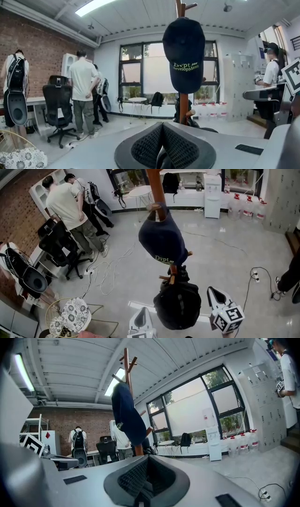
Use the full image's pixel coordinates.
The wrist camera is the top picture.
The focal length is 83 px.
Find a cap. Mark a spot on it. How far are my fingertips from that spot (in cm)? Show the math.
Where the fingertips would meet: pixel (165, 120), depth ≈ 11.0 cm
Cap: pixel (184, 54), depth ≈ 25.6 cm
Forward = object depth - fingertip depth = 25.6 - 11.0 = 14.6 cm
Right of the fingertips ≈ 7.1 cm
Down from the fingertips ≈ -14.3 cm
Straight-line distance = sqrt(forward^2 + right^2 + down^2) = sqrt(14.6^2 + 7.1^2 + (-14.3)^2) = 21.6 cm
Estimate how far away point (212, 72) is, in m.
2.524
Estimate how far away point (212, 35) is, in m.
2.251
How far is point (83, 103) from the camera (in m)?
1.069
